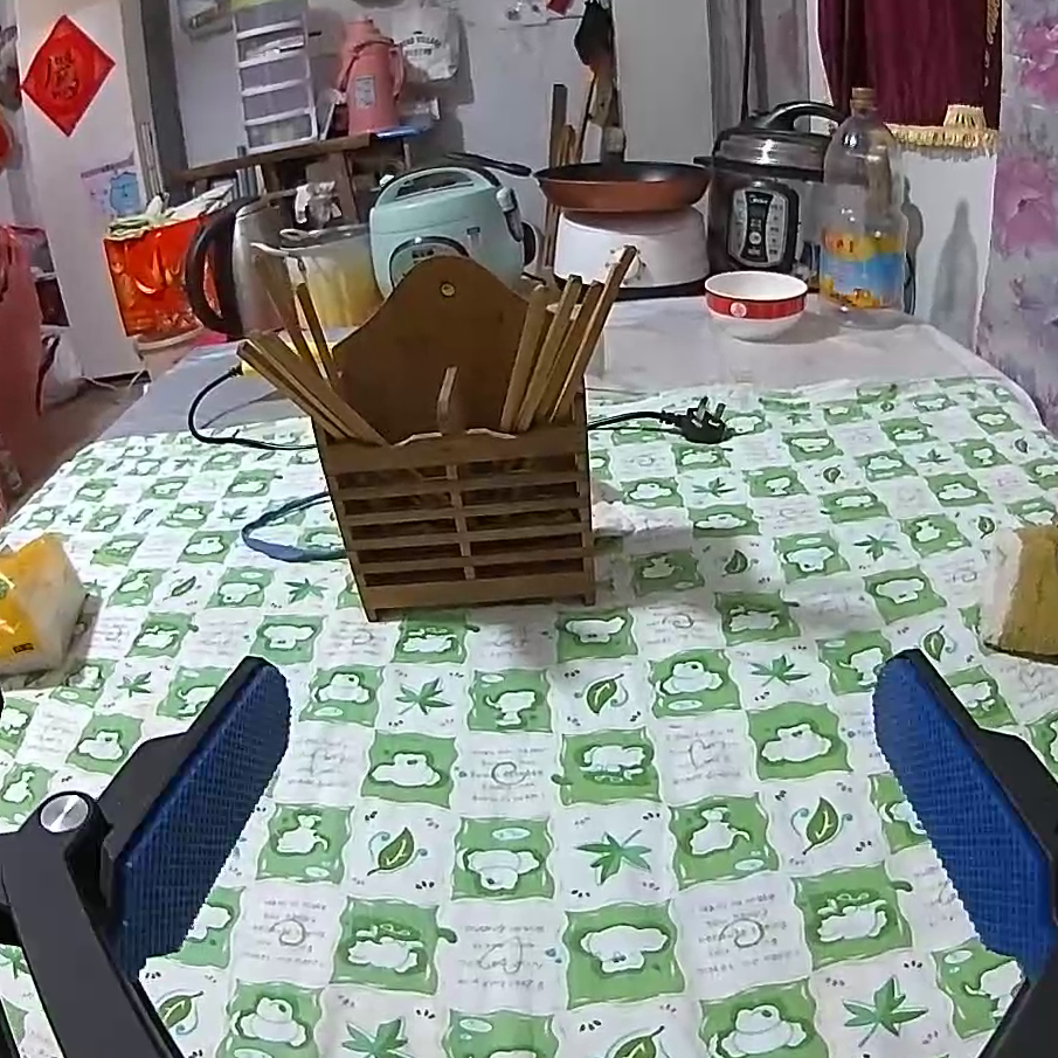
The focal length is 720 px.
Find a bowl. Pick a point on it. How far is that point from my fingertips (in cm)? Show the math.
Where the fingertips would meet: at (589, 657), depth ≈ 12.9 cm
Bowl: at (759, 303), depth ≈ 76.1 cm
Forward = object depth - fingertip depth = 76.1 - 12.9 = 63.2 cm
Right of the fingertips ≈ 19.2 cm
Down from the fingertips ≈ -20.7 cm
Total distance = sqrt(forward^2 + right^2 + down^2) = sqrt(63.2^2 + 19.2^2 + (-20.7)^2) = 69.2 cm
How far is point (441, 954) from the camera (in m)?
0.232
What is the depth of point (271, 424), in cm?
66.8
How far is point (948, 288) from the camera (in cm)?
89.8
